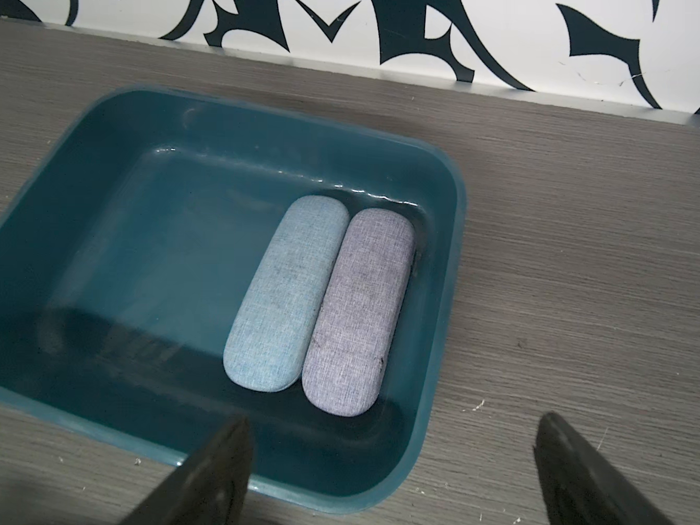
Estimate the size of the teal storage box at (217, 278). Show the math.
Actual span ≈ 34.3 cm
Edges: (4, 213), (443, 348)
Span in the image = √((443 - 4)² + (348 - 213)²) = 459 px
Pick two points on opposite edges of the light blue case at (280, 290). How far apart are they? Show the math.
Actual span ≈ 5.9 cm
Edges: (251, 281), (320, 303)
Span in the image = √((320 - 251)² + (303 - 281)²) = 72 px
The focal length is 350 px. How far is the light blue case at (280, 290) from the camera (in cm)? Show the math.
Distance = focal length · actual span / span in the image = 350 · 5.9 / 72 = 28.7 cm
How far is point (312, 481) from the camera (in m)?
0.211
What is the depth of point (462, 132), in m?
0.392
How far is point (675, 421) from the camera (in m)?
0.273
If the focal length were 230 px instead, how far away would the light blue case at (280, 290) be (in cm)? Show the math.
Distance = focal length · actual span / span in the image = 230 · 5.9 / 72 = 18.8 cm
